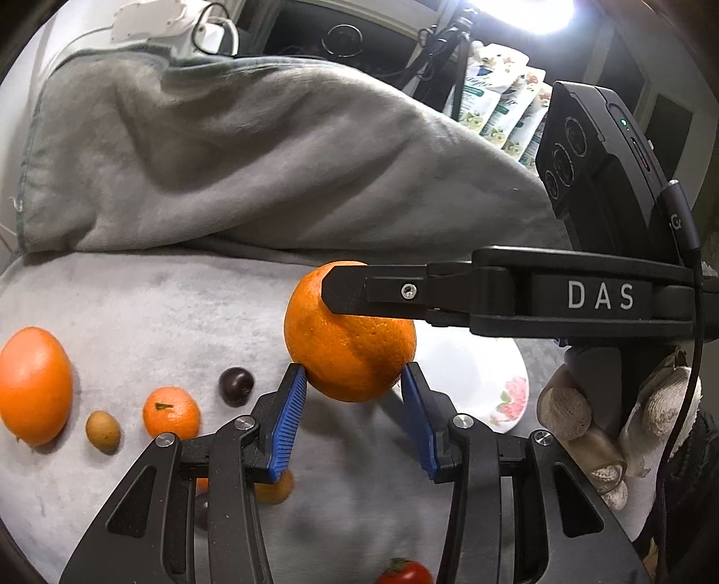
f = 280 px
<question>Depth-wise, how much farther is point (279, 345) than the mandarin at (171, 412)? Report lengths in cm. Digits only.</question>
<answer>9.0</answer>
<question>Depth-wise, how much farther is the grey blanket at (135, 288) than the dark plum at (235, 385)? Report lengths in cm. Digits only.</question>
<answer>2.9</answer>
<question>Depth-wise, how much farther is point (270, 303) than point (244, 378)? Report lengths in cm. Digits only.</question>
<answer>7.2</answer>
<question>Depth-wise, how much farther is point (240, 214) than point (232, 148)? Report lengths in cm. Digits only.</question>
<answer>3.1</answer>
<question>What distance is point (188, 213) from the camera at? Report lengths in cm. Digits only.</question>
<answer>20.3</answer>
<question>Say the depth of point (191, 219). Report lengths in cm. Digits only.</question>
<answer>20.5</answer>
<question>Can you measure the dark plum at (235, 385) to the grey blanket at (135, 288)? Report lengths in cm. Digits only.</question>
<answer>13.3</answer>
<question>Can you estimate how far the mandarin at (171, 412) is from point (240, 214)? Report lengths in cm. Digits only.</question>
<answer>17.0</answer>
